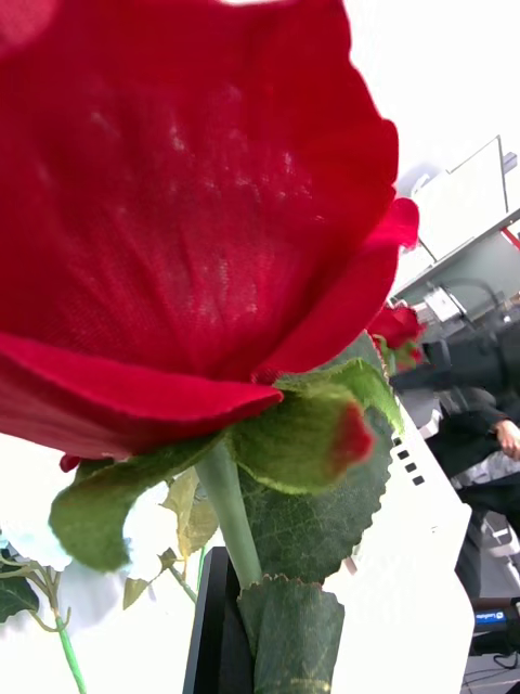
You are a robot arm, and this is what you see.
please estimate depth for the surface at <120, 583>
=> 12.8 in
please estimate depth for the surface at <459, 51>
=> 93.6 in
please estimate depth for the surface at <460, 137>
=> 106.8 in
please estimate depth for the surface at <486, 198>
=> 119.0 in
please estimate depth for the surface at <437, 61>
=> 94.4 in
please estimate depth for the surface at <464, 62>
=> 95.0 in
